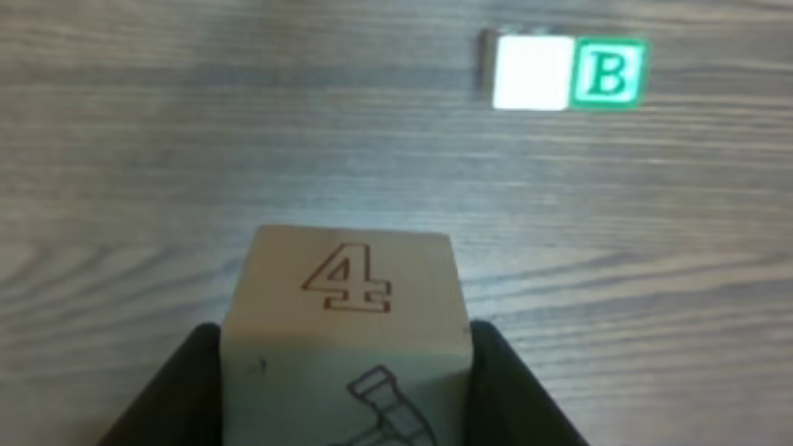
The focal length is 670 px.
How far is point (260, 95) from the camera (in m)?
0.311
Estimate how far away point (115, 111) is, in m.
0.315
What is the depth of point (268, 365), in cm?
8.0
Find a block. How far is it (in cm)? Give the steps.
Pixel: (348, 336)
Endpoints: (221, 359), (471, 359)
Span in pixels = 471 − 221 = 250 px
Physical span ≈ 3.0 cm
Distance = focal length × physical span / span in pixels = 670 × 3.0 / 250 = 8.0 cm
